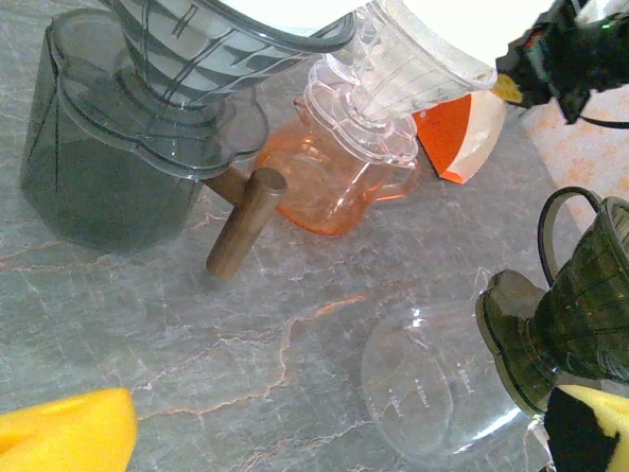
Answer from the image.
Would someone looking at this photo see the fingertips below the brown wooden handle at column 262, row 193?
Yes.

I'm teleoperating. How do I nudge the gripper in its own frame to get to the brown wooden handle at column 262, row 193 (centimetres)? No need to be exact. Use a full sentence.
For the jaws to reach the brown wooden handle at column 262, row 193, they need to travel 4 cm to the left, 1 cm up and 13 cm forward.

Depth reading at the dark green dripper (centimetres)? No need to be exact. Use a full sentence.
Looking through the camera, the dark green dripper is about 18 cm away.

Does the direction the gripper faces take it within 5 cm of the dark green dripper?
No.

